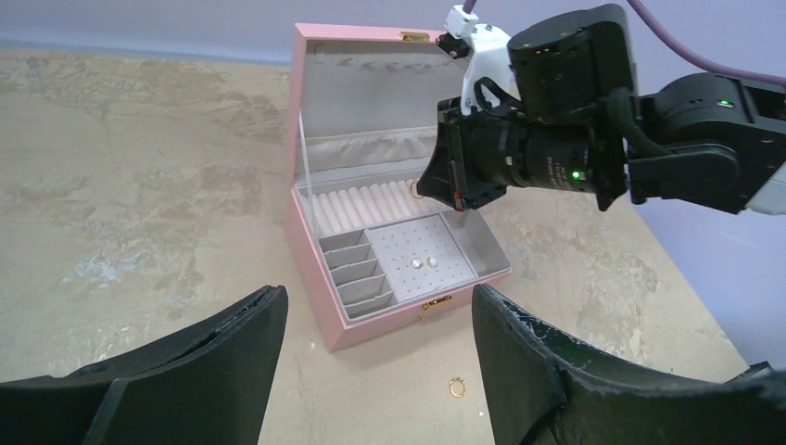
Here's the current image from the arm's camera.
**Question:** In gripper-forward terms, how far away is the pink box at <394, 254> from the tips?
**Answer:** ~7.8 in

